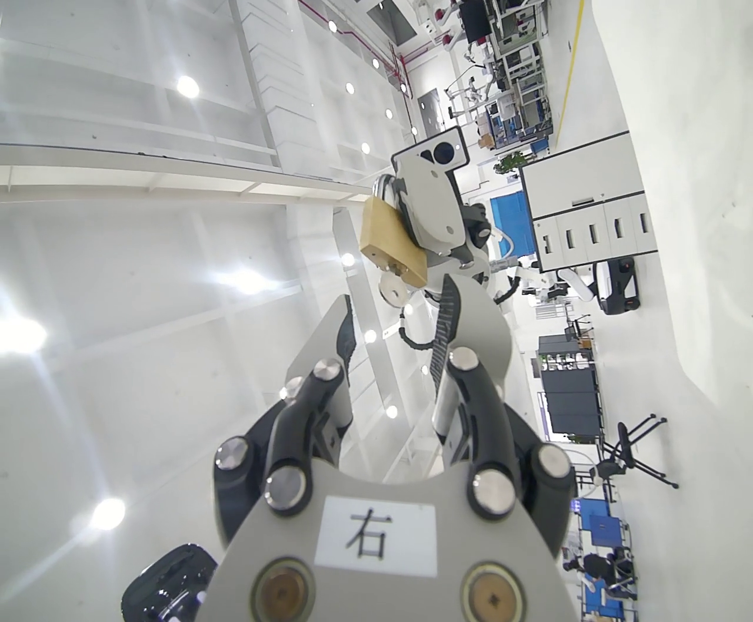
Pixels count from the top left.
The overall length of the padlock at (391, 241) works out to 4.8 cm.
